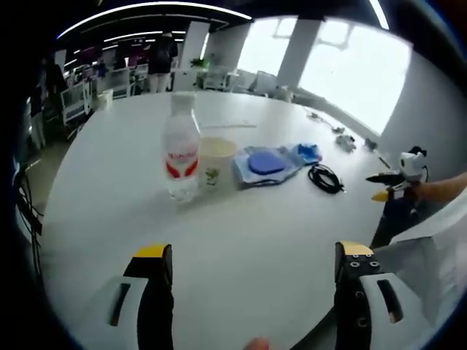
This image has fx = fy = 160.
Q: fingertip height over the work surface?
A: Approx. 10 cm.
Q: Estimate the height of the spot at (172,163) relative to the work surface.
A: Approx. 9 cm.
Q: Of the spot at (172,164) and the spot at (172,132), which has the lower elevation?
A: The spot at (172,164).
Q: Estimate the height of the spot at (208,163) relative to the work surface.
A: Approx. 6 cm.
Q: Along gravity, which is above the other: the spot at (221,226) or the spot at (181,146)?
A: The spot at (181,146).
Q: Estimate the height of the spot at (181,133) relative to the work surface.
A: Approx. 13 cm.
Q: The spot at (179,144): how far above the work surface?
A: Approx. 12 cm.
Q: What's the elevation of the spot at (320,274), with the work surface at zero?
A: Approx. 0 cm.
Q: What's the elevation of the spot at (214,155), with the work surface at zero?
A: Approx. 8 cm.
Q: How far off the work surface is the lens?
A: Approx. 22 cm.
